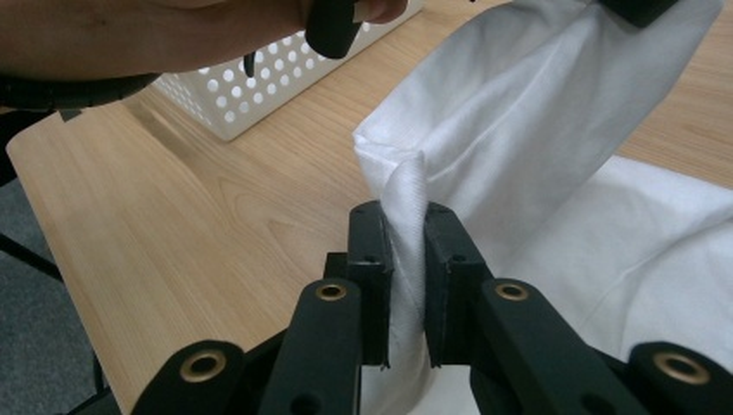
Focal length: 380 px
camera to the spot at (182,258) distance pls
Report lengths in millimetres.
roughly 257 millimetres
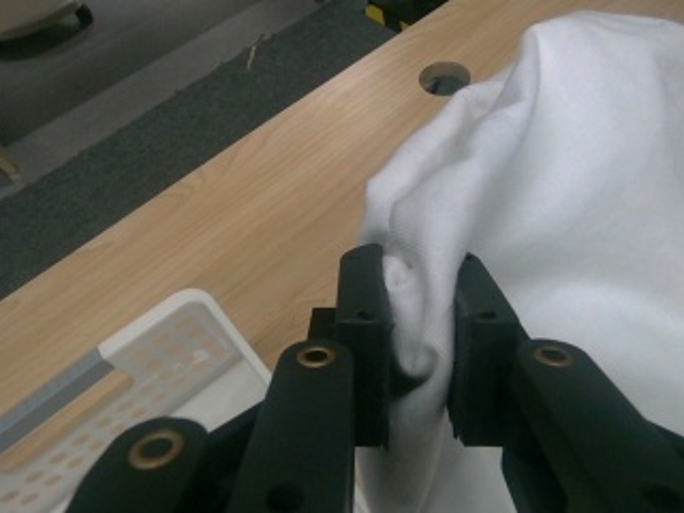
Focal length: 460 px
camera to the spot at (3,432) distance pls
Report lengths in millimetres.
roughly 241 millimetres
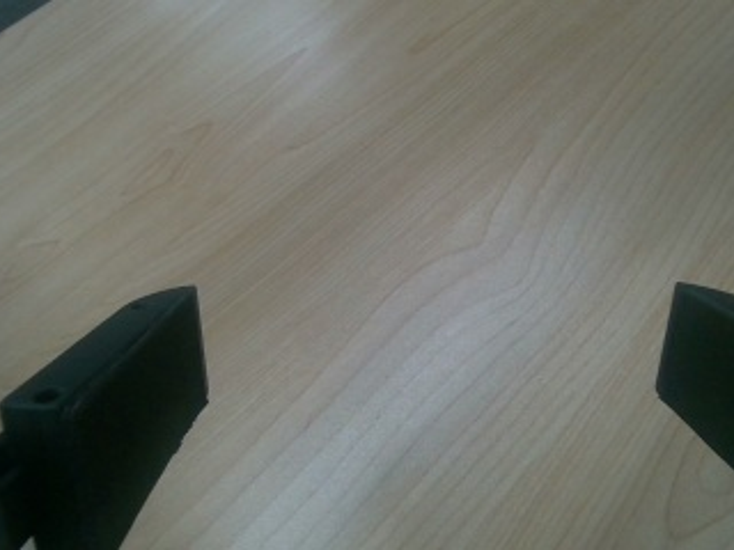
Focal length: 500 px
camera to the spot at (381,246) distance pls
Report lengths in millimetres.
roughly 225 millimetres
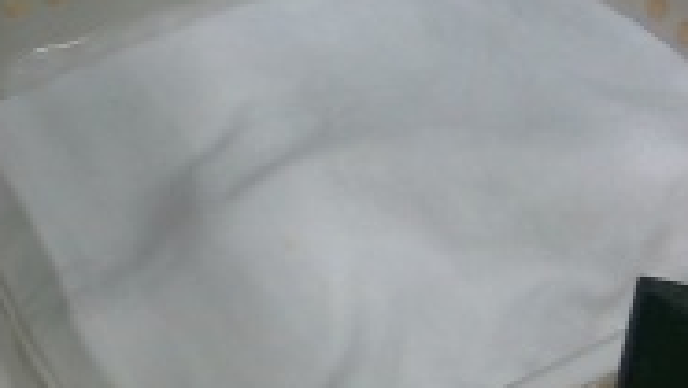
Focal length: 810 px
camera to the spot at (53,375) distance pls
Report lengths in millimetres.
roughly 201 millimetres
